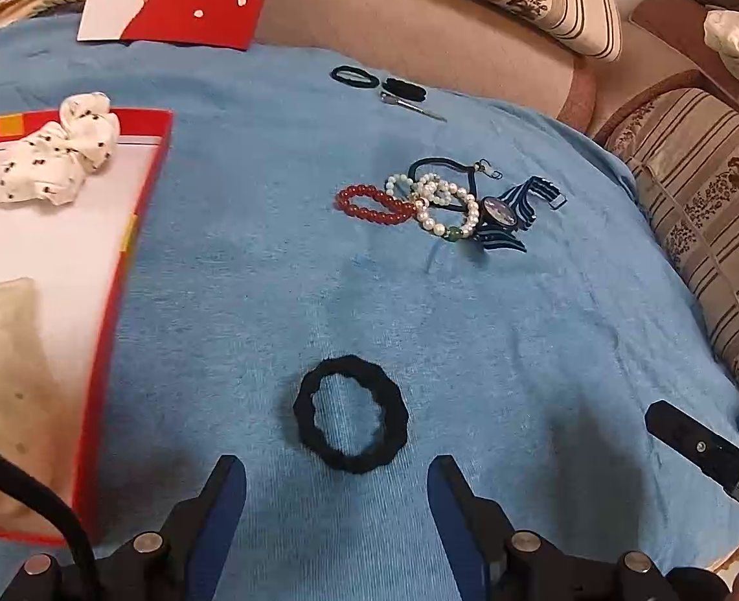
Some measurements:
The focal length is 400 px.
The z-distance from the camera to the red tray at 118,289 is 15 cm.
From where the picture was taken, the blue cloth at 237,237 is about 22 cm away.
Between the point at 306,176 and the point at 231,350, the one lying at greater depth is the point at 306,176.
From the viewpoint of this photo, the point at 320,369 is 19 cm away.
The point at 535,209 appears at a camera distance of 38 cm.
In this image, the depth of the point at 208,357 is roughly 17 cm.
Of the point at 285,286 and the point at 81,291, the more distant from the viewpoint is the point at 285,286.
